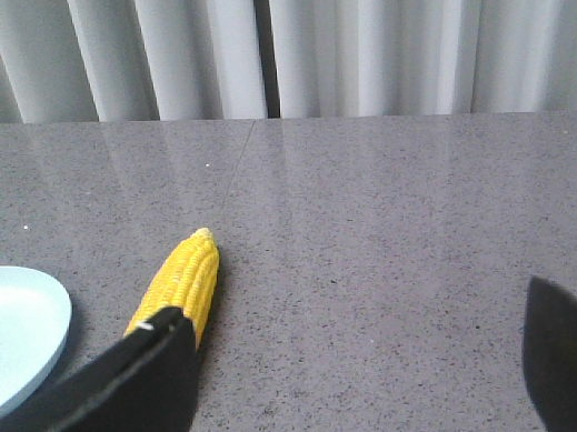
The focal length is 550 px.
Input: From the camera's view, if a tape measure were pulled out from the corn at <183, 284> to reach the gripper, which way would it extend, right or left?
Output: right
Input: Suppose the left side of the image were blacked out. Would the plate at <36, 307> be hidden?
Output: yes
